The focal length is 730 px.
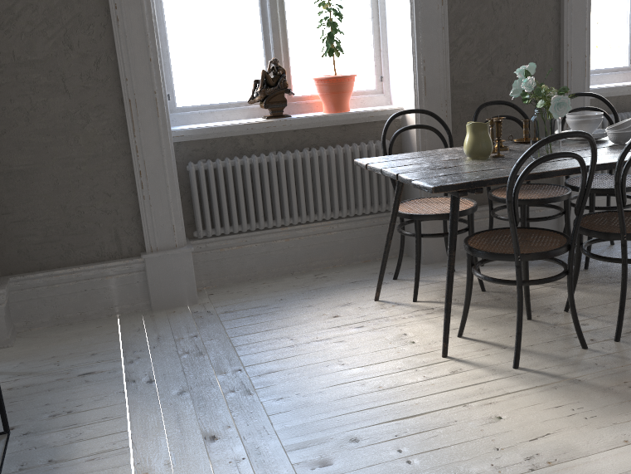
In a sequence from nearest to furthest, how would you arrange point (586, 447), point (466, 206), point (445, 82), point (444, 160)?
point (586, 447) < point (444, 160) < point (466, 206) < point (445, 82)

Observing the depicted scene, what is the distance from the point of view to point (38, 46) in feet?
11.6

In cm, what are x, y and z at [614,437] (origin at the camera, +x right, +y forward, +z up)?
(95, 228, -64)

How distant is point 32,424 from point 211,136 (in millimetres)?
1838

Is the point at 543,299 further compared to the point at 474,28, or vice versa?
the point at 474,28

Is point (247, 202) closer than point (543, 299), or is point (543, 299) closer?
point (543, 299)

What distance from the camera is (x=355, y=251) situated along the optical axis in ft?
14.5

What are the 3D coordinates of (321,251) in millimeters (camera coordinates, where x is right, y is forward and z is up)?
(35, 4362, -84)

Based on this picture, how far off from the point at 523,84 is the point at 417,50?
1055mm

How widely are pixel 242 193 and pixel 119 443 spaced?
5.89ft

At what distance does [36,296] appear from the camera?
12.3ft

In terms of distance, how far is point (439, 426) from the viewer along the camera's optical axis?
2467mm

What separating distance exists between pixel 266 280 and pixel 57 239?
1150 mm

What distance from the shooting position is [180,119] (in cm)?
414

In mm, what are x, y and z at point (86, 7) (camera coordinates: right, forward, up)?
(-1079, 3555, 1081)

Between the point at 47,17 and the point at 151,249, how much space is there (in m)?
1.21

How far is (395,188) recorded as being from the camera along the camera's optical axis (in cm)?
390

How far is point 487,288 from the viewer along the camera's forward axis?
12.4 ft

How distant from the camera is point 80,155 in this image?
12.1 feet

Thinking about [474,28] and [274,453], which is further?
[474,28]

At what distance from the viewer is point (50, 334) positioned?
369 cm

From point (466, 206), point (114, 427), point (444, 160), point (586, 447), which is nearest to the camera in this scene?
point (586, 447)

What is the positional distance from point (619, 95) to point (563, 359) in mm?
2533
